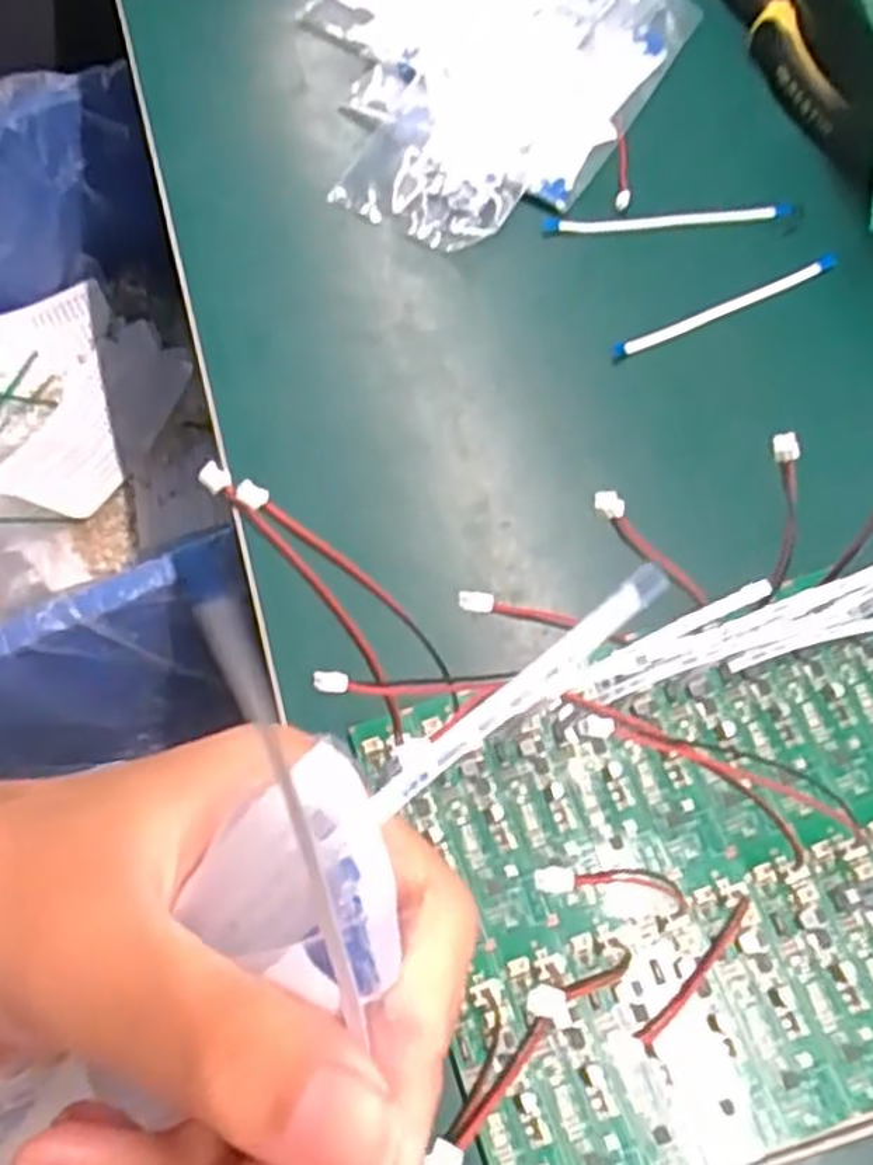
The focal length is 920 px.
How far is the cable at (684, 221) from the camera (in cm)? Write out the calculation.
Endpoints: (542, 229), (793, 214)
Actual size: about 11.8 cm
Size in the image = sqrt((793 - 542)^2 + (229 - 214)^2) = 251 px
Depth = focal length * actual size / size in the image = 920 * 11.8 / 251 = 43.3 cm
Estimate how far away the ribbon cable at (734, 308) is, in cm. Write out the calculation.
Endpoints: (612, 357), (836, 261)
Actual size: about 11.0 cm
Size in the image = sqrt((836 - 612)^2 + (357 - 261)^2) = 244 px
Depth = focal length * actual size / size in the image = 920 * 11.0 / 244 = 41.5 cm
